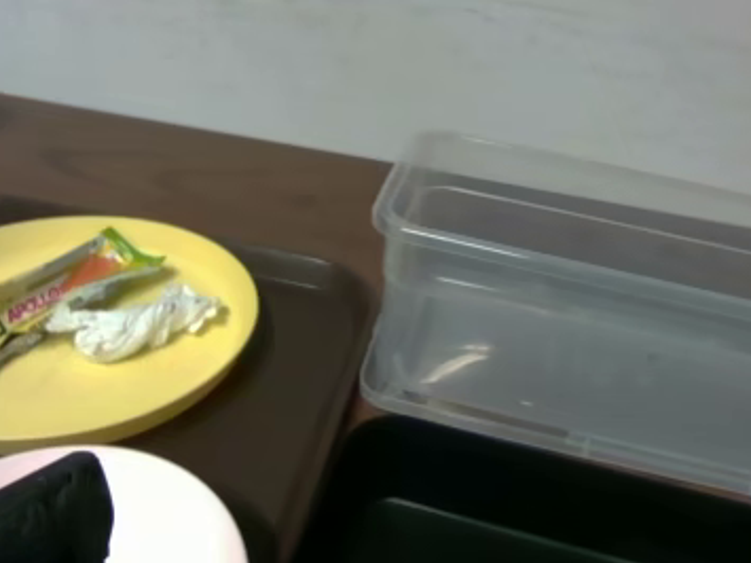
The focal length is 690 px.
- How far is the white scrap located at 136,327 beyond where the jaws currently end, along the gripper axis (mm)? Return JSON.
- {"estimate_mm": 232}
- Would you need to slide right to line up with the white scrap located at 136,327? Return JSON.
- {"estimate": false}
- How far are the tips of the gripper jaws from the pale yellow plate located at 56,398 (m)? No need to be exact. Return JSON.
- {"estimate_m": 0.28}
